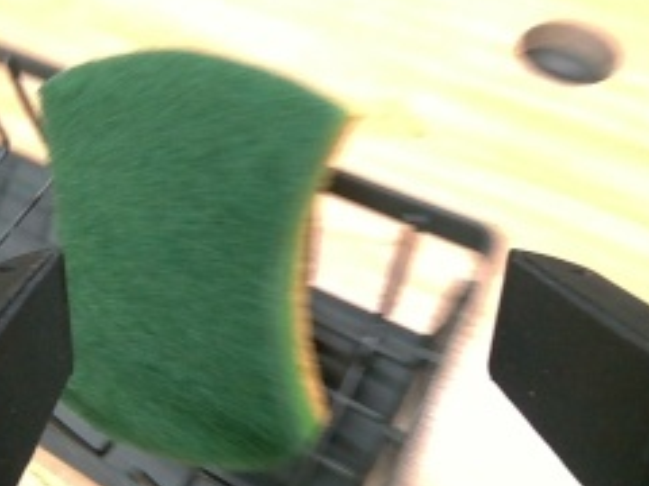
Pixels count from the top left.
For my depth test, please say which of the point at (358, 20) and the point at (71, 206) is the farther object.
The point at (358, 20).
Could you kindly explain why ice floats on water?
Ice floats because it is less dense than liquid water.
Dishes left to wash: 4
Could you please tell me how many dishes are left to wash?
4 dishes
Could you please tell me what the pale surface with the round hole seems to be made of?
Light-coloured wood
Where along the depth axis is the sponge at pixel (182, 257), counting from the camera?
134 millimetres.
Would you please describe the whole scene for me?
A green scouring sponge with a yellowish edge is in view above a black, open-framed rack or basket. Beneath them is a pale, wood-like surface with a round hole in it. Two dark gripper fingers reach in from the left and right edges, and the picture is a little blurry.
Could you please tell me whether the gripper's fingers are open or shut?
Open
